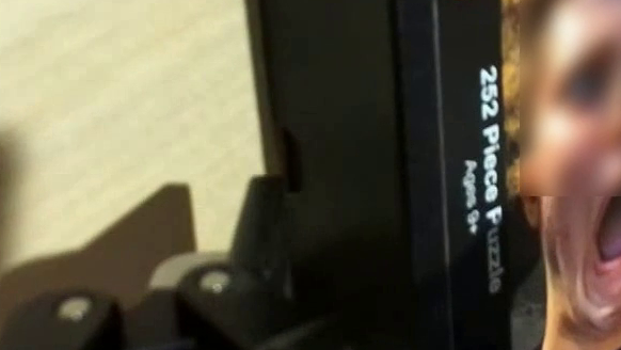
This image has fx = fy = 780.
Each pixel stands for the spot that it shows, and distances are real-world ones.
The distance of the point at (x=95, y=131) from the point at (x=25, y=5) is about 30 millimeters.
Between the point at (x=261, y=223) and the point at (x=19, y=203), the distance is 58 millimeters.
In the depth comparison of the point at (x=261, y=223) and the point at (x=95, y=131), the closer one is the point at (x=261, y=223).
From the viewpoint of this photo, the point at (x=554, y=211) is 199 millimeters away.
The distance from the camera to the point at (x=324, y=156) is 184 millimeters.
